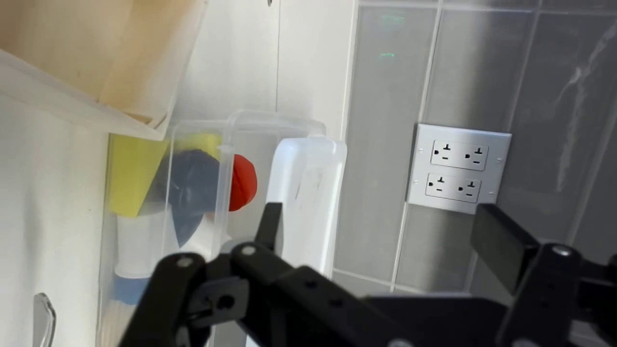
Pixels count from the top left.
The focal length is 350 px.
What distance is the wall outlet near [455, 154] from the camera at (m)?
approximately 0.457 metres
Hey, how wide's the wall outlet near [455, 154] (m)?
approximately 0.031 metres
